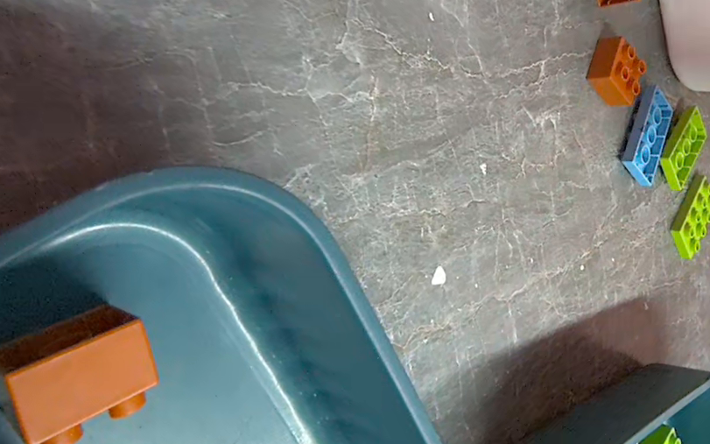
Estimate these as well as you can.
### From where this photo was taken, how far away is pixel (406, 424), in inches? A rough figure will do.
~9 inches

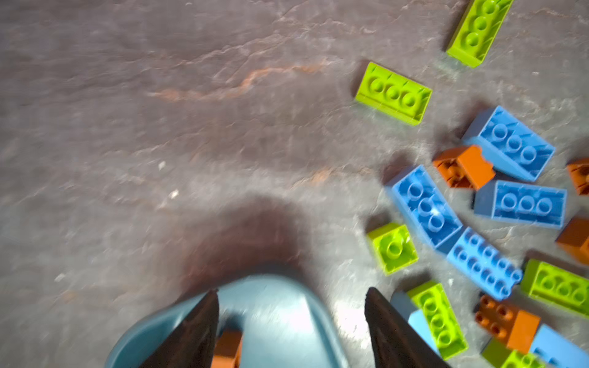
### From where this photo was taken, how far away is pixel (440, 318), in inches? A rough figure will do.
~8 inches

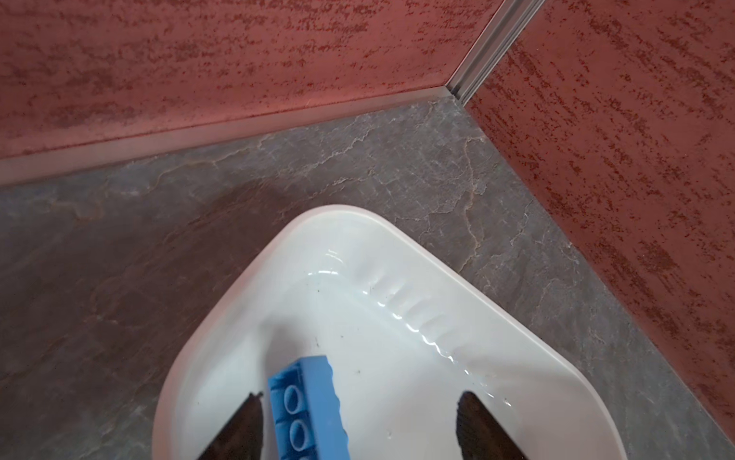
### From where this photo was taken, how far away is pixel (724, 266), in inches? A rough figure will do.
~15 inches

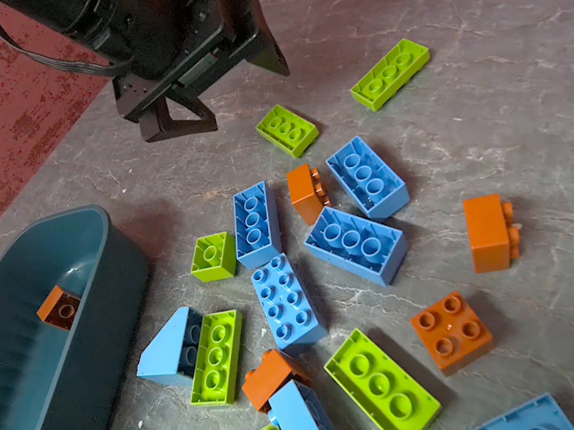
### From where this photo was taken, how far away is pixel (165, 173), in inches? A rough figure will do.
~18 inches

